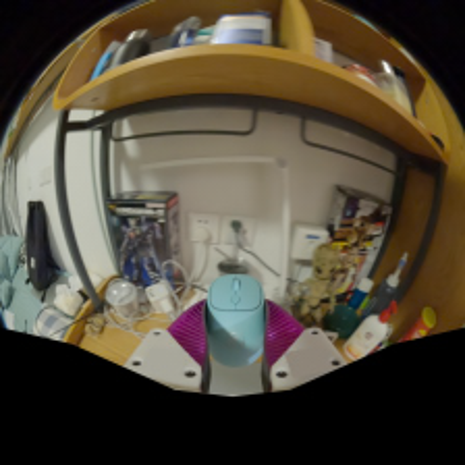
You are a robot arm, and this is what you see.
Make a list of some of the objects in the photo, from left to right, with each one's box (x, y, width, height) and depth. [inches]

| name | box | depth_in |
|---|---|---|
| clear plastic container | [106, 278, 33, 40] | 15.3 |
| robot model box | [108, 191, 73, 95] | 16.3 |
| white power adapter | [145, 282, 29, 31] | 17.5 |
| white wall socket | [189, 214, 31, 29] | 19.1 |
| white wall socket | [222, 216, 33, 31] | 19.0 |

